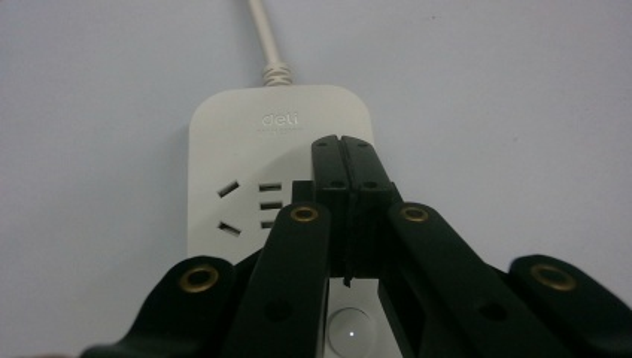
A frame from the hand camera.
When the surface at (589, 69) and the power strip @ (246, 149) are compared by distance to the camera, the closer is the power strip @ (246, 149).
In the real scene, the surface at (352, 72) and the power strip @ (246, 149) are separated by 8.2 cm, point to point.
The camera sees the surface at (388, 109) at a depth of 16.3 cm.
